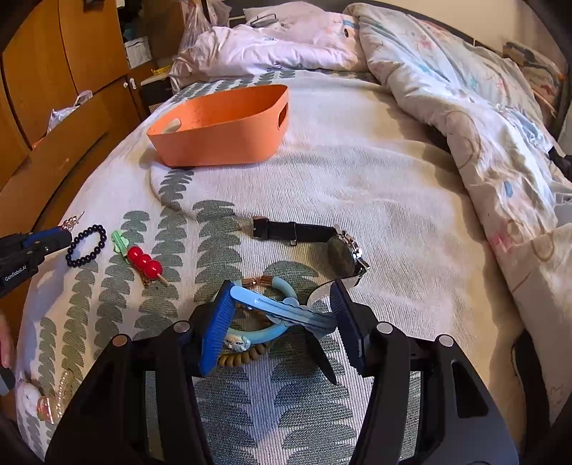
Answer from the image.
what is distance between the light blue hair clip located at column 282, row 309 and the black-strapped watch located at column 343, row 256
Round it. about 7cm
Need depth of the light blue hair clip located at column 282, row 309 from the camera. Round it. about 11cm
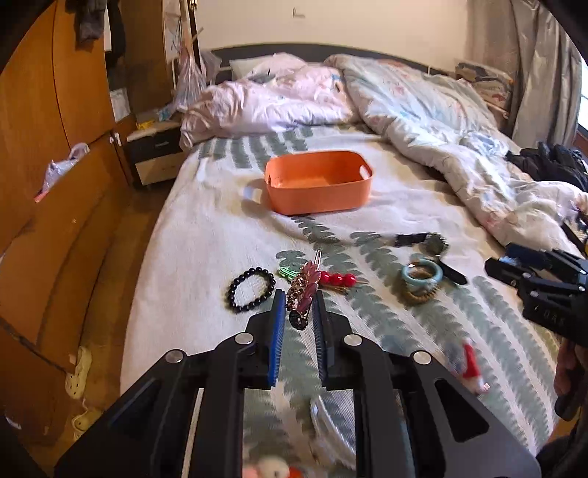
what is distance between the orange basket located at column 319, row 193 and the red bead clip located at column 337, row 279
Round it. about 15cm
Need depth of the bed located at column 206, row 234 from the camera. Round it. about 37cm
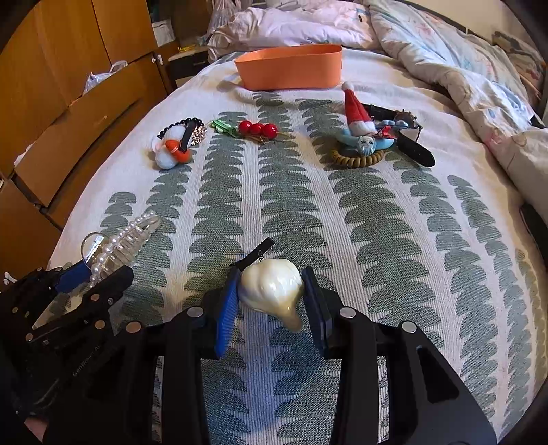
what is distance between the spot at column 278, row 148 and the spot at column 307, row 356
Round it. about 20cm
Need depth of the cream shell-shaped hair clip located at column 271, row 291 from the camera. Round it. about 10cm
